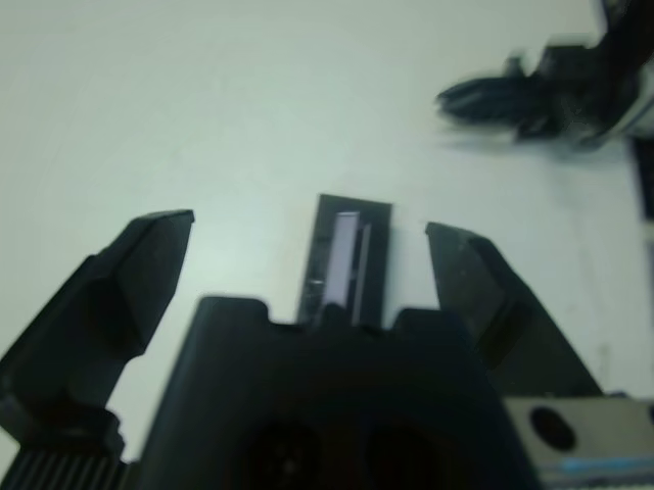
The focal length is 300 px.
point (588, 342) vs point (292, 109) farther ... point (292, 109)
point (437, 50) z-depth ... 31 centimeters
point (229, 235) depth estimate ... 24 centimeters
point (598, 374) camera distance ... 20 centimeters
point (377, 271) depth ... 21 centimeters
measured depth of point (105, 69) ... 32 centimeters
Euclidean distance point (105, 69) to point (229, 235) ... 25 centimeters
